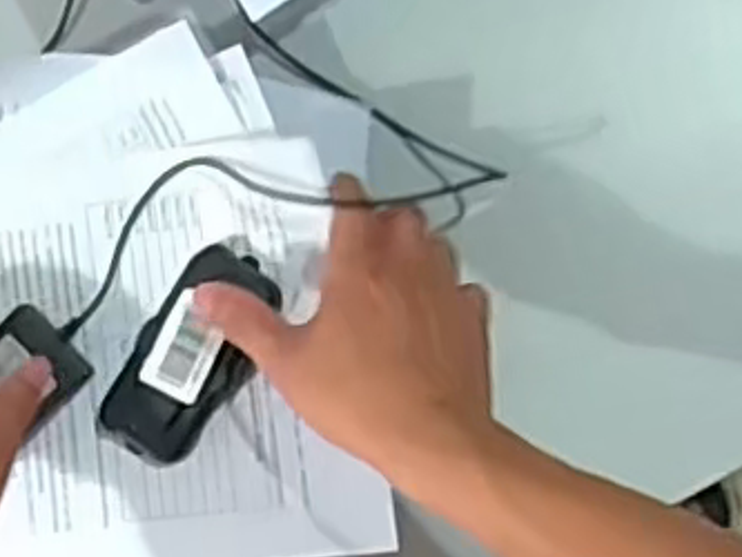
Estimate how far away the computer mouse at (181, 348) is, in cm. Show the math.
Edge pixels: (258, 259), (123, 448)
Real size ≈ 11.3 cm
Size in pixels = sqrt((258 - 123)^2 + (448 - 259)^2) = 232 px
Focal length ≈ 1290 px
Distance = focal length * real size / size in pixels = 1290 * 11.3 / 232 = 62.8 cm
